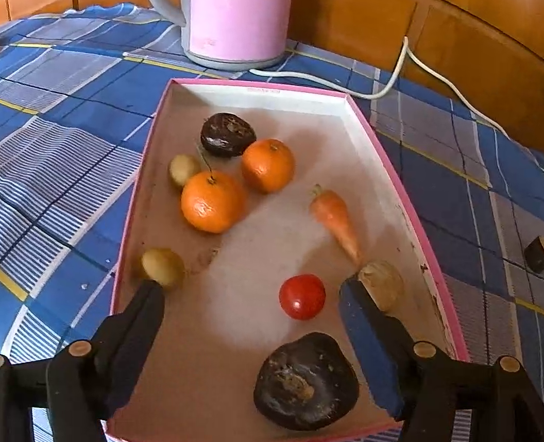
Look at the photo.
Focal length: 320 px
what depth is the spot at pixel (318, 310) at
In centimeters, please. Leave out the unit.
16.4
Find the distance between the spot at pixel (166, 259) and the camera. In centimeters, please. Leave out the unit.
16.4
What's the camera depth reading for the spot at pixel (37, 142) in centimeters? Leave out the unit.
23.3
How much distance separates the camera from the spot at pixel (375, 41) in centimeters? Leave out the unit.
44.5
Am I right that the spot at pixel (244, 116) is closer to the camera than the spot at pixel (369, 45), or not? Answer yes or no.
yes
